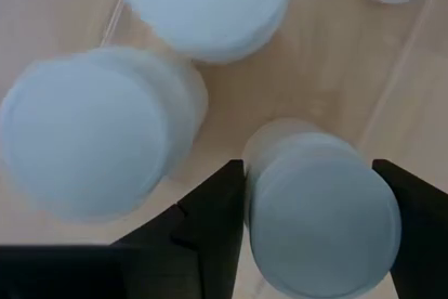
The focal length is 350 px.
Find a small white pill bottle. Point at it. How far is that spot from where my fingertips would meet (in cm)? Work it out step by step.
Where the fingertips would meet: at (297, 175), depth ≈ 11.0 cm
Small white pill bottle: at (318, 208), depth ≈ 8.1 cm
Forward = object depth - fingertip depth = 8.1 - 11.0 = -2.9 cm
Right of the fingertips ≈ 0.2 cm
Down from the fingertips ≈ 0.3 cm
Total distance = √(forward² + right² + down²) = √((-2.9)² + 0.2² + 0.3²) = 2.9 cm
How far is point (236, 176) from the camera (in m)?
0.093
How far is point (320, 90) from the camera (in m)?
0.160
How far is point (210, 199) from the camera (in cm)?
7.7
